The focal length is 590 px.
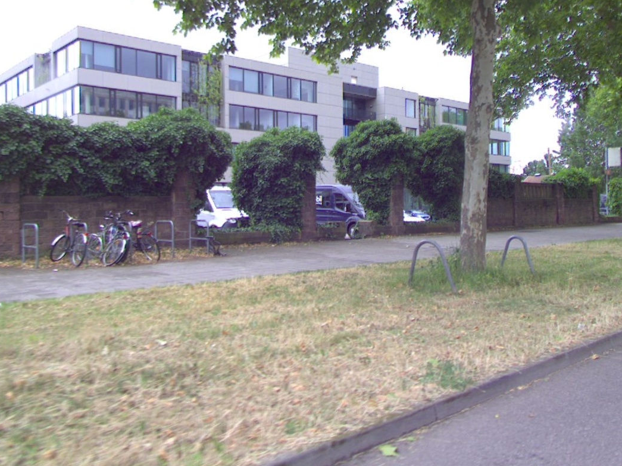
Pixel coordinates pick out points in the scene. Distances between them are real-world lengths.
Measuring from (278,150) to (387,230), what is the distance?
18.6 ft

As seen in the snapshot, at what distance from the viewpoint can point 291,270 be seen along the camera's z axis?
38.8ft

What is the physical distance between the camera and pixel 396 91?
7634cm

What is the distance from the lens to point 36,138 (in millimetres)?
13363

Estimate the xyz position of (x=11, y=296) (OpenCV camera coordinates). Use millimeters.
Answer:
(-4366, 891, 8527)

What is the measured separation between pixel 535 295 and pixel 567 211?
26.6 meters

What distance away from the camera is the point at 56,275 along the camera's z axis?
1074 cm

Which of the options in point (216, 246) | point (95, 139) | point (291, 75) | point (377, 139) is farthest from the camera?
point (291, 75)

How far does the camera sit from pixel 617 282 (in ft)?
33.2

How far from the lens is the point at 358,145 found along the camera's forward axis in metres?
22.6

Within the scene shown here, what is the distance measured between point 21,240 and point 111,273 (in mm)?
3748

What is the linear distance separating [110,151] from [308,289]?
795cm

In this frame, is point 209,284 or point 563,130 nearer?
point 209,284

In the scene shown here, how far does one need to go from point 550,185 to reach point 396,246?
59.0 ft

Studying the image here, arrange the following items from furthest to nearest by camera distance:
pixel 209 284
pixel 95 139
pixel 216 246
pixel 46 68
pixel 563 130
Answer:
pixel 563 130 → pixel 46 68 → pixel 216 246 → pixel 95 139 → pixel 209 284

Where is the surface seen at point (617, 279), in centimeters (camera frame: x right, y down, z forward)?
(521, 74, 1035)

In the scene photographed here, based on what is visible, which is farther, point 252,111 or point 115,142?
point 252,111

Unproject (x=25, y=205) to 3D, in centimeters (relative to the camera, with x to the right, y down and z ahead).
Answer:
(-665, -62, 1352)

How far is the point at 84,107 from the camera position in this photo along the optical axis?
4974cm

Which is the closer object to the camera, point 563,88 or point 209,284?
point 209,284

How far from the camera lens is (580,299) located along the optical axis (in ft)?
27.0

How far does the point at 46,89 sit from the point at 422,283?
173ft

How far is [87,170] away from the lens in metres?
14.3
